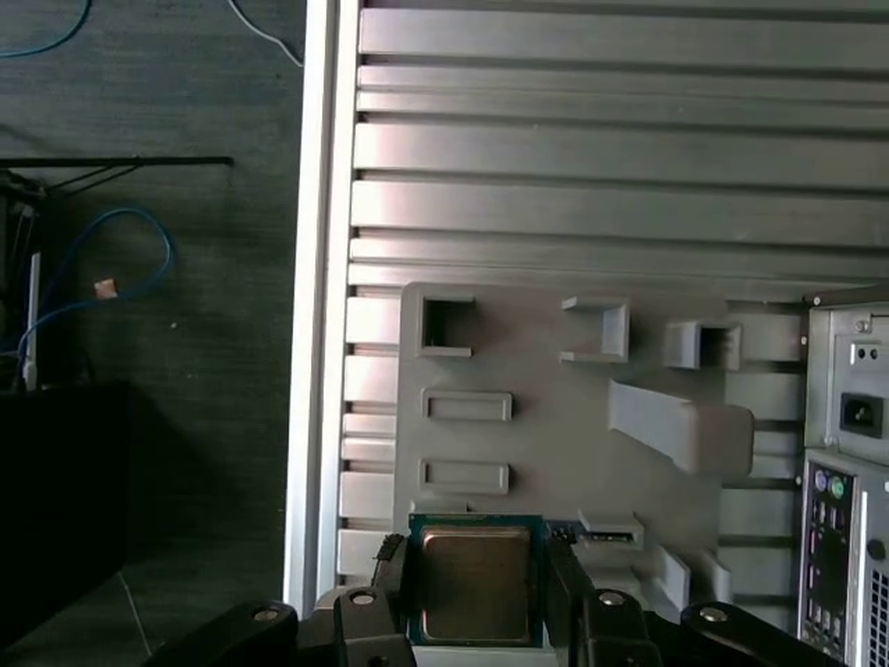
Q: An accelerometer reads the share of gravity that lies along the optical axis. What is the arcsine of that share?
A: Around 88°
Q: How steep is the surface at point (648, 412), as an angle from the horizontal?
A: Around 87°
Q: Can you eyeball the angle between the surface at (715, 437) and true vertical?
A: Around 87°
